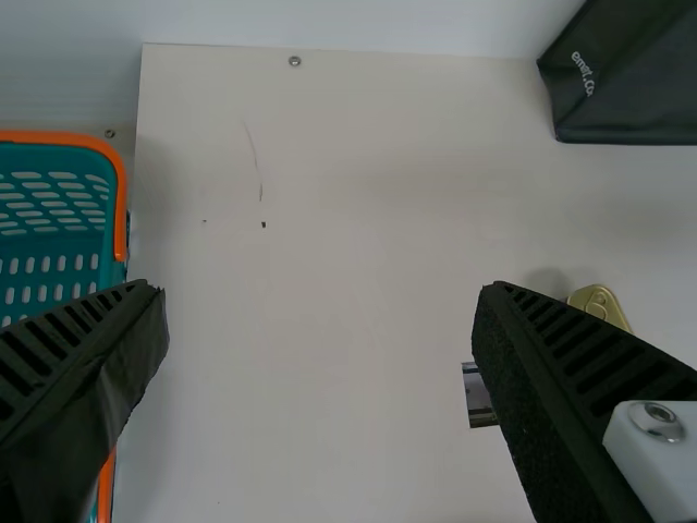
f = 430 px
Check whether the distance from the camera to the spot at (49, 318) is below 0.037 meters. No.
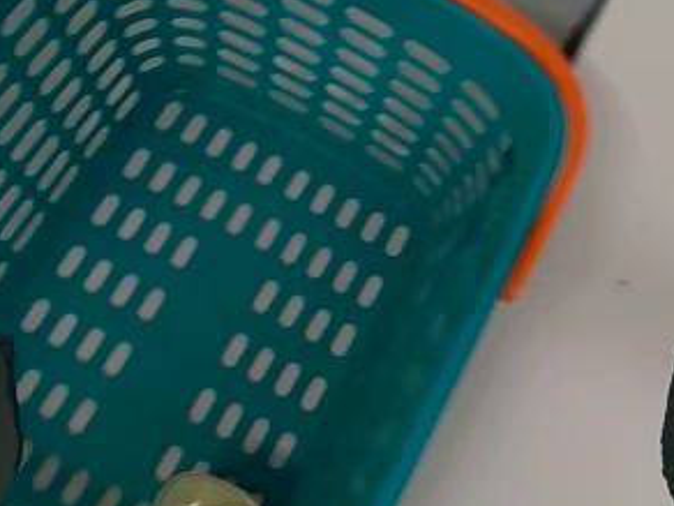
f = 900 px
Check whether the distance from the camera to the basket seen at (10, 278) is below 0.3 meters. No.
